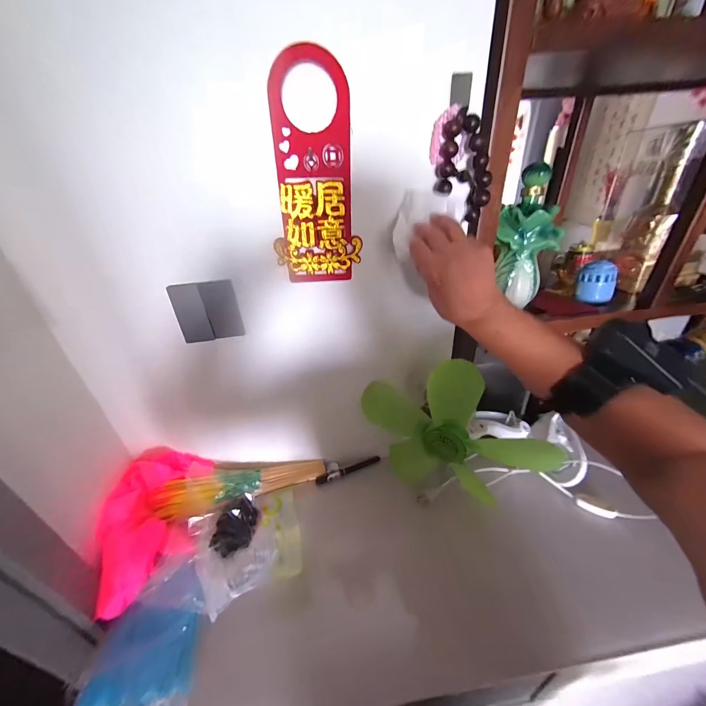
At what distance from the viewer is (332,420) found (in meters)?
0.59

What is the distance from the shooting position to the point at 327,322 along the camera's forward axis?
495 mm

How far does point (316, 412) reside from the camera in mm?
581

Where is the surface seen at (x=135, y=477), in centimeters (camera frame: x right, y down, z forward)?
(-37.2, 21.3, 51.7)

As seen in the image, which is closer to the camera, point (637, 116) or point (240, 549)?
point (240, 549)

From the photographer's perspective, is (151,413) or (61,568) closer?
(61,568)

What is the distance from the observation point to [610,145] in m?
0.65

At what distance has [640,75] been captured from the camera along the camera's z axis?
0.53m

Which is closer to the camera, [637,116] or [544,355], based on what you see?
[544,355]

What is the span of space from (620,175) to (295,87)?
2.318 ft

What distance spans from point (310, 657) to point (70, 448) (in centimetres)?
51.3

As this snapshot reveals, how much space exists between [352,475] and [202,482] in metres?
0.29

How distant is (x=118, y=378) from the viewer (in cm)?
47.2

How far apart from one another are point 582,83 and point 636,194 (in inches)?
10.08

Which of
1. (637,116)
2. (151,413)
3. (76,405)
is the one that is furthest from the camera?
(637,116)

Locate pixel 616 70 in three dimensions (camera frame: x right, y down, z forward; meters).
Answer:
(0.490, -0.525, 0.564)

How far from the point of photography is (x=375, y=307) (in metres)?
0.48

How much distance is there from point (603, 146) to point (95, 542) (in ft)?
3.95

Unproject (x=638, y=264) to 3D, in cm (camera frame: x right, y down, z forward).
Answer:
(59.6, -18.4, 63.3)

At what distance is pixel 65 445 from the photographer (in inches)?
16.81

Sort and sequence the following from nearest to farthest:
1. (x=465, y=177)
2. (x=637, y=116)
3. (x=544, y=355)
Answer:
1. (x=544, y=355)
2. (x=465, y=177)
3. (x=637, y=116)

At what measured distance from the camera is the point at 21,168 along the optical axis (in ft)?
1.16

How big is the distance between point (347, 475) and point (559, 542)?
1.401ft
